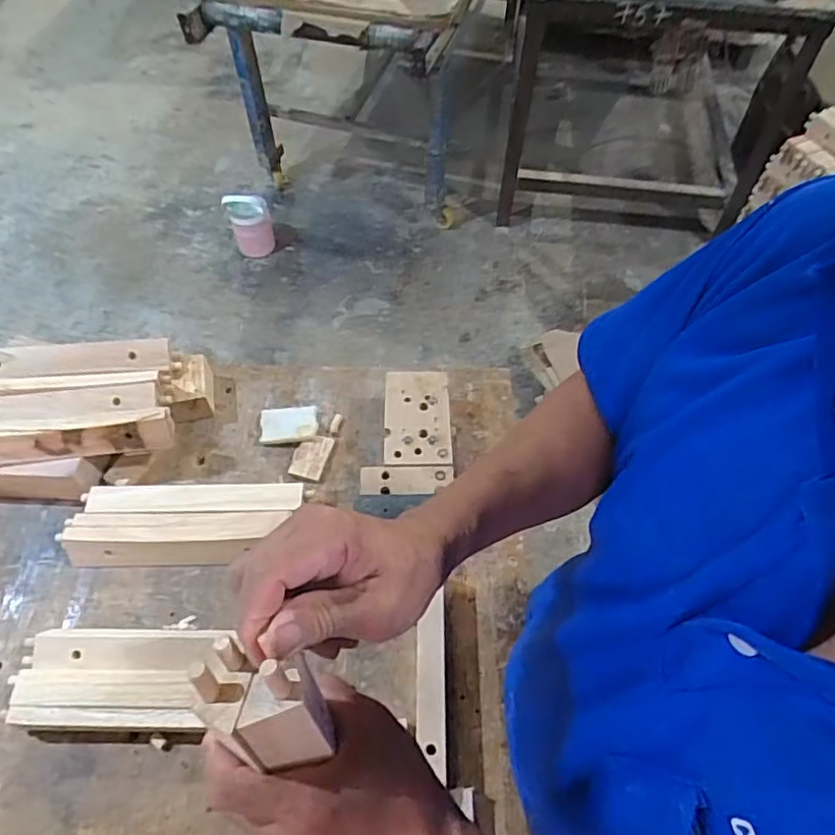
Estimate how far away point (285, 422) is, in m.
0.822
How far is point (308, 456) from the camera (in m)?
0.802
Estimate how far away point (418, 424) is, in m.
0.770
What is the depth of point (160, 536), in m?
0.705
